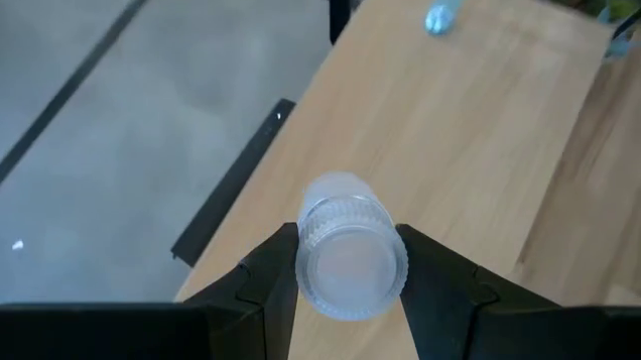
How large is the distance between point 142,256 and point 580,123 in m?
1.321

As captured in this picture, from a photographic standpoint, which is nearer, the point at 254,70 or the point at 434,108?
the point at 434,108

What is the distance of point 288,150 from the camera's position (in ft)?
0.832

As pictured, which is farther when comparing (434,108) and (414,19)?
(414,19)

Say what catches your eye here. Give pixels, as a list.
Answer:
- clear white-capped medicine bottle (350, 253)

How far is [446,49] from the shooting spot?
26.6 cm

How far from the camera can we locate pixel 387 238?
0.287 feet

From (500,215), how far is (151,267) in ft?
4.118

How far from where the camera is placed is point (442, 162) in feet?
0.796

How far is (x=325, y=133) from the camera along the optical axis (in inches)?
10.06

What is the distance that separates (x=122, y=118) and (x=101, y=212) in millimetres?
398

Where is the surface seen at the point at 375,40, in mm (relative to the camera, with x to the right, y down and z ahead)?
(46, -117, 274)

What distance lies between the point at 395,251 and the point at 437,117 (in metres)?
0.191

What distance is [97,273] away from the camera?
1.205 metres

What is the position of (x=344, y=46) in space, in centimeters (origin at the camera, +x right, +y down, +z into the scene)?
(2.0, -11.2, 27.4)

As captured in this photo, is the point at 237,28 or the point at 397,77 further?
the point at 237,28

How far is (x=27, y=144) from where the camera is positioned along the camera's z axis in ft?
4.501

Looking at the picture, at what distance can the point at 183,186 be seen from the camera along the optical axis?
1.268 metres
